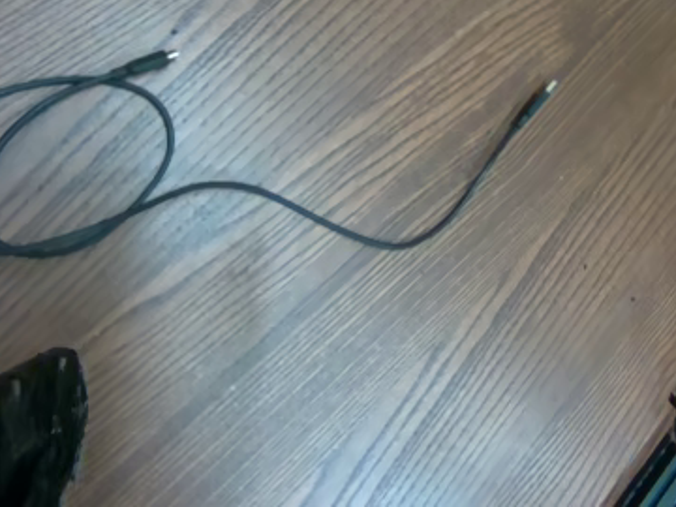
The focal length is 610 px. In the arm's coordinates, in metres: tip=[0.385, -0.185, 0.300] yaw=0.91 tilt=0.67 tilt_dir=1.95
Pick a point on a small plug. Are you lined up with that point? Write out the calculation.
Small plug: pixel (545, 92)
Where the gripper would land if lowered straight down: (205, 272)
Offset right in the picture ≈ 0.252 m
Offset up in the picture ≈ 0.138 m
Picture right, in the arm's axes = (cos(yaw), sin(yaw)) = (cos(0.91), sin(0.91)) = (0.614, 0.790)
Picture up, in the arm's axes = (-sin(yaw), cos(yaw)) = (-0.790, 0.614)
Move = offset right * picture right + offset up * picture up = 0.252 * (0.614, 0.790) + 0.138 * (-0.790, 0.614) = (0.046, 0.284) m
Goal = tip + move = (0.385, -0.185) + (0.046, 0.284) = (0.431, 0.099) m
Length of the move = sqrt(0.046^2 + 0.284^2) = 0.288 m
Lined up (within 0.02 m)? 0.288 >= 0.02, so no
